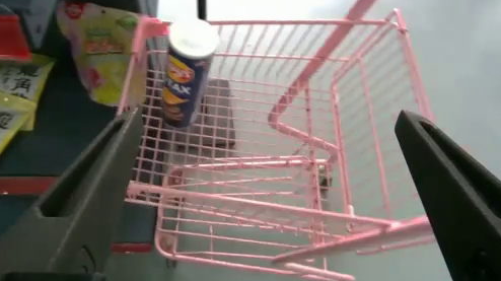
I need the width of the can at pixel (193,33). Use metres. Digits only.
0.061
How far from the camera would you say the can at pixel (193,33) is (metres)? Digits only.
0.446
